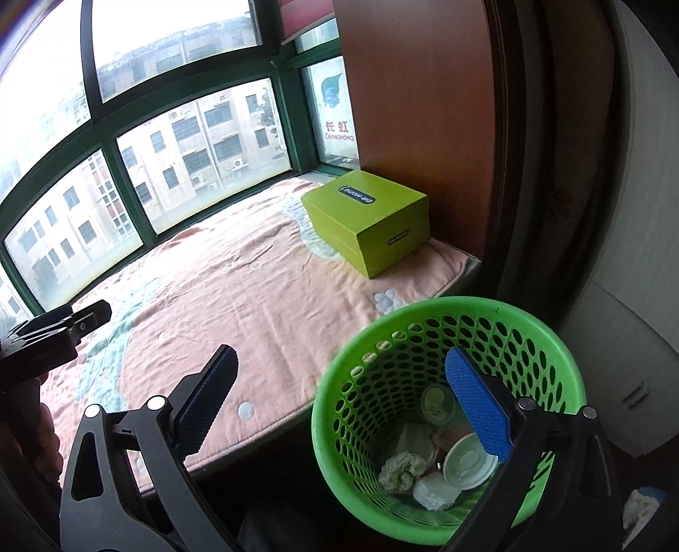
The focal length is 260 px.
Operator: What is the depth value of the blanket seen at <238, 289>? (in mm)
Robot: Approx. 452 millimetres.
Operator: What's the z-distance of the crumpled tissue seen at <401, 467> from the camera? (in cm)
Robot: Approx. 26.5 centimetres.
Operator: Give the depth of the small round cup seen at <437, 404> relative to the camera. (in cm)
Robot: Approx. 34.2 centimetres.
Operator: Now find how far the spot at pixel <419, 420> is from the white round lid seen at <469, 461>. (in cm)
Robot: Approx. 11.5 centimetres.
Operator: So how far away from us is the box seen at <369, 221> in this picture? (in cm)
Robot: Approx. 36.6 centimetres.
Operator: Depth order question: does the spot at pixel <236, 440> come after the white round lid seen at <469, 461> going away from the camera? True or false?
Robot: False.
